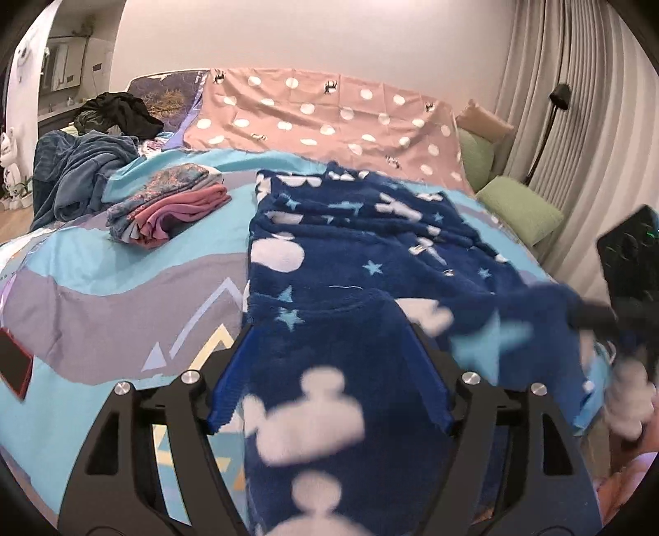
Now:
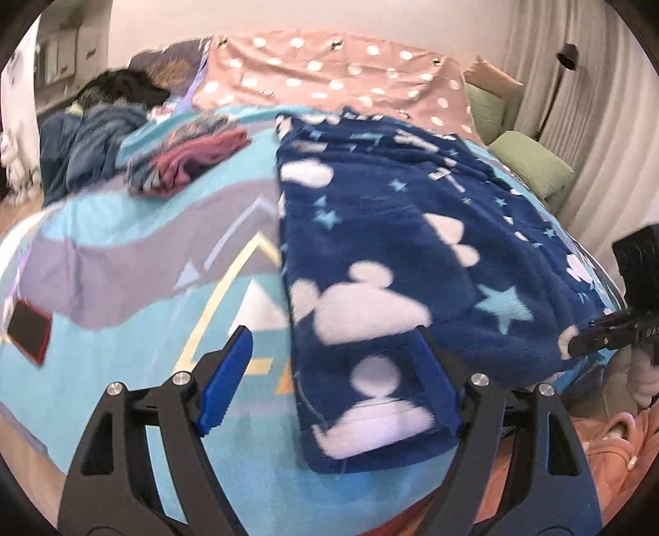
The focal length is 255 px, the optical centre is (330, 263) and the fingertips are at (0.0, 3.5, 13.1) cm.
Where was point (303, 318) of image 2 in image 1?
[250, 436]
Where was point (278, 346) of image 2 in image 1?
[235, 449]
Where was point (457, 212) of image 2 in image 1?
[434, 292]
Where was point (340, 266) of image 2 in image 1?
[293, 378]
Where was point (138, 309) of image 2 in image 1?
[110, 376]
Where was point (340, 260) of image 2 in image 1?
[294, 369]
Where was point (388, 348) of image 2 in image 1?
[331, 466]
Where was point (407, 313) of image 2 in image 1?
[352, 432]
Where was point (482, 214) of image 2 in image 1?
[462, 291]
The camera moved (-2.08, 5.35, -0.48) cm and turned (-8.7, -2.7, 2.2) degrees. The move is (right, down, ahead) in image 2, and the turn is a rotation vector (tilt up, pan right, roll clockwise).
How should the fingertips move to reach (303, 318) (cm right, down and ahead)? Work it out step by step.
Match in image 1: (250, 436)
Lens distortion: too large to triangulate
Depth by eye ≈ 14.8 cm
Right of the camera = (x − centre x) × depth / focal length = (303 − 330) × 14.8 / 255 = -1.6 cm
Down from the camera = (y − centre y) × depth / focal length = (318 − 263) × 14.8 / 255 = 3.2 cm
Offset = (right, down, depth) − fingertips = (-1.6, 3.2, 14.8) − (0.0, 3.5, 13.1) = (-1.6, -0.3, 1.7) cm
Is that point where the fingertips would close? no
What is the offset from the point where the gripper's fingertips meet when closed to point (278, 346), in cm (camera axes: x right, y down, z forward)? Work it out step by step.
Match in image 1: (235, 449)
Lens distortion: too large to triangulate
Depth by eye ≈ 16.0 cm
Right of the camera ≈ -3.5 cm
Down from the camera ≈ 5.5 cm
Offset = (right, down, depth) − fingertips = (-3.5, 5.5, 16.0) − (0.0, 3.5, 13.1) = (-3.5, 2.0, 2.9) cm
Is that point where the fingertips would close? no
